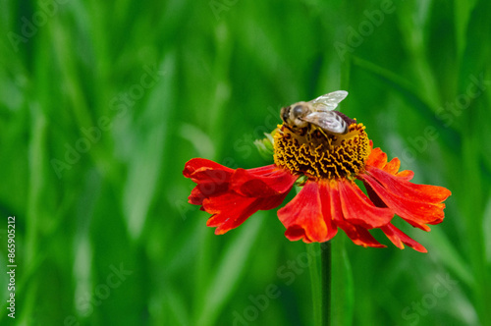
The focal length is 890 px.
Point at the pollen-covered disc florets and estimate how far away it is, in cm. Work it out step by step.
Pixel: (322, 151)
Opposite edges: (274, 149), (369, 152)
Apparent size = √((369 − 274)² + (152 − 149)²) = 95 px
Physical size ≈ 2.0 cm
Distance = focal length × physical size ÷ apparent size = 890 × 2.0 ÷ 95 = 18.7 cm
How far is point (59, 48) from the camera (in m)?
0.265
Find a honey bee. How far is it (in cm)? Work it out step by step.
Pixel: (317, 113)
Opposite edges: (281, 117), (338, 112)
Apparent size = √((338 − 281)² + (117 − 112)²) = 57 px
Physical size ≈ 1.2 cm
Distance = focal length × physical size ÷ apparent size = 890 × 1.2 ÷ 57 = 18.7 cm
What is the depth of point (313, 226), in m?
0.168
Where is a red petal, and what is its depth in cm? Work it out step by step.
Pixel: (236, 190)
Opposite edges: (191, 191), (291, 188)
Apparent size = √((291 − 191)² + (191 − 188)²) = 100 px
Physical size ≈ 2.0 cm
Distance = focal length × physical size ÷ apparent size = 890 × 2.0 ÷ 100 = 17.8 cm
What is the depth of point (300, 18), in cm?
27.3
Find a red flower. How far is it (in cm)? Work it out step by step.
Pixel: (319, 189)
Opposite edges: (184, 173), (447, 196)
Apparent size = √((447 − 184)² + (196 − 173)²) = 264 px
Physical size ≈ 5.5 cm
Distance = focal length × physical size ÷ apparent size = 890 × 5.5 ÷ 264 = 18.5 cm
